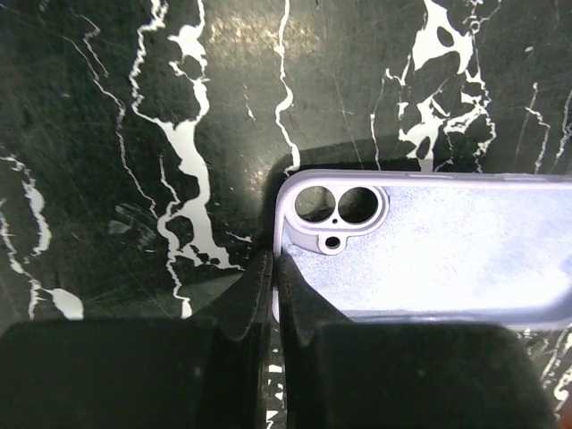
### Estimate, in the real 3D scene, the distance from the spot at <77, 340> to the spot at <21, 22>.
About 4.0 inches

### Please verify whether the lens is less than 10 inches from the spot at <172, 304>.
Yes

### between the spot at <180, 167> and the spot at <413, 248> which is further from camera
The spot at <413, 248>

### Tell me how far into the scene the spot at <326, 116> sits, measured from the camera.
About 5.1 inches

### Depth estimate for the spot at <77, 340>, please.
About 1.3 inches

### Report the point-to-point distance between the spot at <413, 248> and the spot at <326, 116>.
About 2.9 inches

